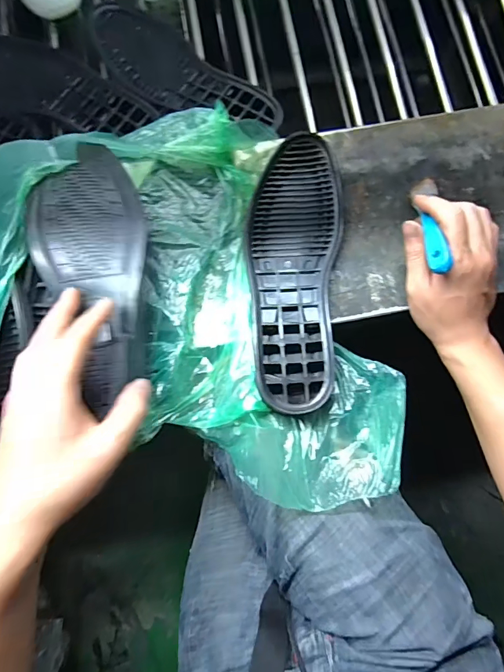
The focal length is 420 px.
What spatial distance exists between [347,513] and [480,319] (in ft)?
0.770

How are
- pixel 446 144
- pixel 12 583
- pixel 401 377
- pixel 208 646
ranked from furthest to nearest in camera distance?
pixel 446 144 → pixel 208 646 → pixel 401 377 → pixel 12 583

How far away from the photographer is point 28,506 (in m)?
0.281

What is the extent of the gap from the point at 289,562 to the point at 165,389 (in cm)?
21.5

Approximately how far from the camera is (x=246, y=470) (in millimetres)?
401

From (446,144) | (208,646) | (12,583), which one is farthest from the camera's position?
(446,144)

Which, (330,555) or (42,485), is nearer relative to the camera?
(42,485)

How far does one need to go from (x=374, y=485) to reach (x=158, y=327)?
0.848ft

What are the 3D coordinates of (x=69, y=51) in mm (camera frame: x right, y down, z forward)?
(-239, -376, 563)

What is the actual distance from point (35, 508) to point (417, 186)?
0.440 m

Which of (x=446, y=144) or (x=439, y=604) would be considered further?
(x=446, y=144)

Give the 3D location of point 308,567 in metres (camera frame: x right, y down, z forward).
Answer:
(0.057, 0.232, 0.417)

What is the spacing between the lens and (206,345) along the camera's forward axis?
0.446 metres

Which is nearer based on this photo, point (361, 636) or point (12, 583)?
point (12, 583)

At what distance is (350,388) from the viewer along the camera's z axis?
0.418 metres

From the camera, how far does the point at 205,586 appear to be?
0.473 m

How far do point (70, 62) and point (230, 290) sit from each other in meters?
0.392

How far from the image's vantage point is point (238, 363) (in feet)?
1.338

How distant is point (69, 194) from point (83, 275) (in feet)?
0.289

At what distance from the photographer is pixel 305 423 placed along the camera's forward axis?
0.417 m

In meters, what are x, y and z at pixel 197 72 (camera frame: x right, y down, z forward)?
(-0.071, -0.353, 0.557)

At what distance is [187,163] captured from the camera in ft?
1.531

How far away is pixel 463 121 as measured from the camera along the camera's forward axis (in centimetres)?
48.6
